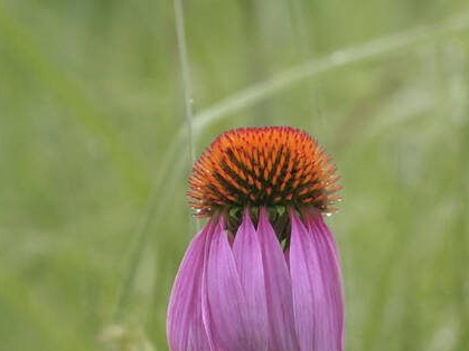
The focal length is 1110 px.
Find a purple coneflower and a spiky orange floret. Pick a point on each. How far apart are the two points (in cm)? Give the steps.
Purple coneflower: pixel (261, 262), depth ≈ 24.5 cm
Spiky orange floret: pixel (263, 171), depth ≈ 26.7 cm
Difference across the image ≈ 2.2 cm
Depth difference = 26.7 - 24.5 = 2.2 cm
Total distance = √(difference across the image² + depth difference²) = √(2.2² + 2.2²) = 3.1 cm
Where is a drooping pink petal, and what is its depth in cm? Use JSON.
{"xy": [316, 295], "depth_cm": 24.4}
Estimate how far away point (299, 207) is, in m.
0.266
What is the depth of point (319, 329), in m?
0.242
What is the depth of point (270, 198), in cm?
26.6
